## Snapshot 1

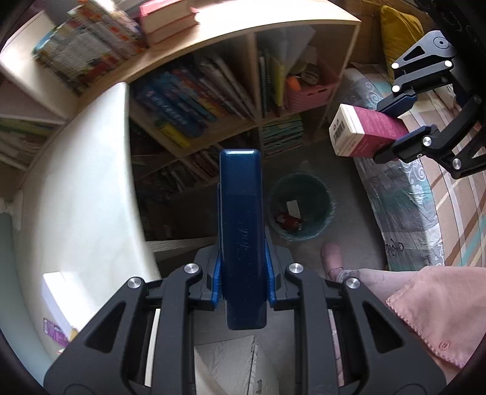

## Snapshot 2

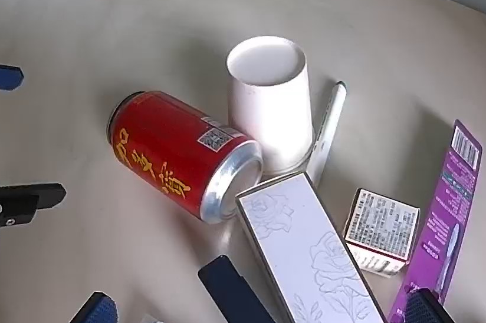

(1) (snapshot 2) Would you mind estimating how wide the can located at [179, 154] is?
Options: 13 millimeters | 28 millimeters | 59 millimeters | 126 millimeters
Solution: 59 millimeters
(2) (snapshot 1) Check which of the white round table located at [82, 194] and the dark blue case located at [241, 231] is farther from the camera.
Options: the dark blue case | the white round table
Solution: the white round table
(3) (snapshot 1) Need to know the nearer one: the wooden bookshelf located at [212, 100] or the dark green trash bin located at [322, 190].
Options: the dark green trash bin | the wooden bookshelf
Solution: the wooden bookshelf
